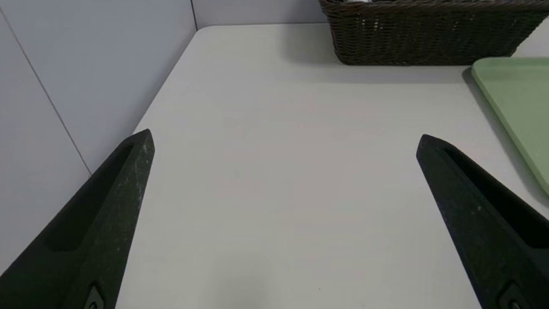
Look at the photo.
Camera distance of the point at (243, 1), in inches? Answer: 25.1 inches.
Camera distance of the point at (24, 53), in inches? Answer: 10.9 inches.
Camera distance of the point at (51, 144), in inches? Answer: 12.3 inches.
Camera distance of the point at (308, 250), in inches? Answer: 11.8 inches.
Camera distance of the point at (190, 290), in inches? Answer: 10.9 inches.
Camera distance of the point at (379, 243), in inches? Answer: 11.8 inches.
